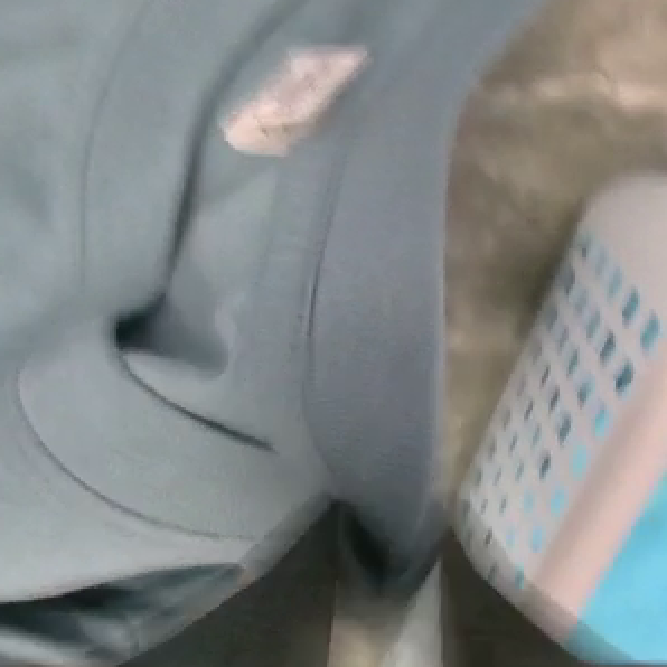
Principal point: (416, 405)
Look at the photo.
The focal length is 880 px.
[request] Where in 3D space is the white label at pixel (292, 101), relative to the camera? Use the camera axes x right, y up, z backward and give the answer in centimeters.
[reply] (-2.7, 6.5, -18.9)
